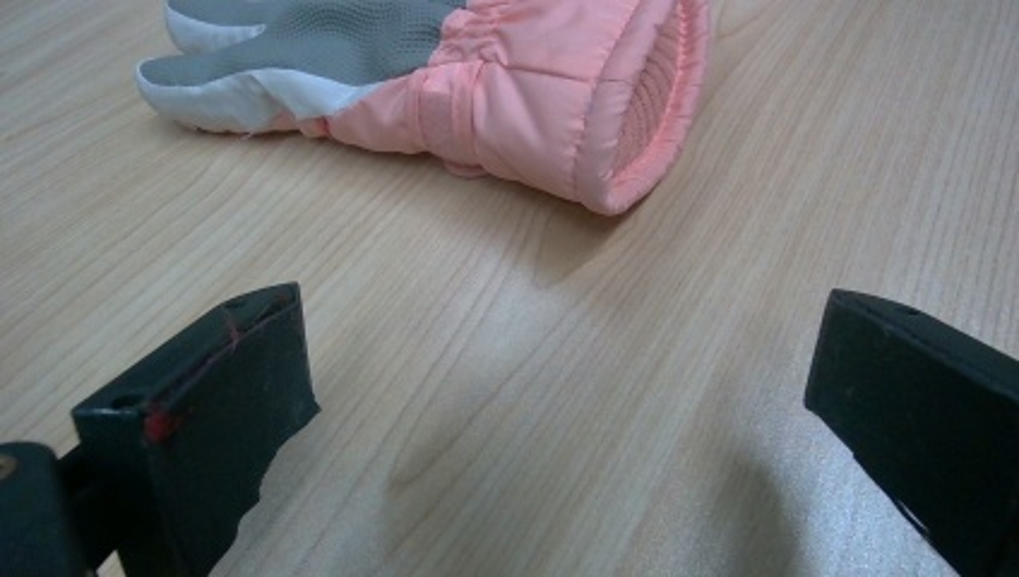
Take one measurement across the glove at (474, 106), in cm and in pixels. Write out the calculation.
True size ≈ 18.5 cm
Endpoints: (155, 106), (693, 106)
Size in the image = 693 - 155 = 538 px
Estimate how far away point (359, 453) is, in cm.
11.5
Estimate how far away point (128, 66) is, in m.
0.23
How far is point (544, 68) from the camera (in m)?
0.13
